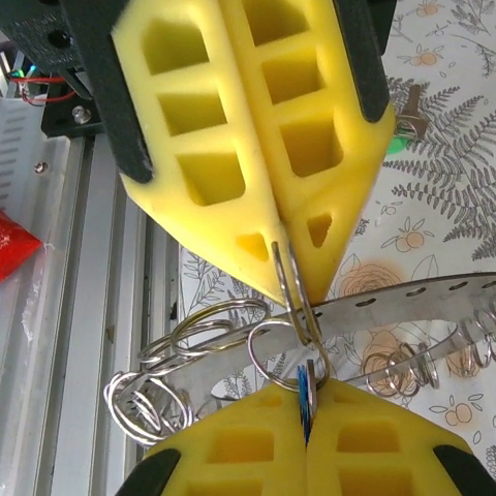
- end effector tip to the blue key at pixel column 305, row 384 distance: 0.5 inches
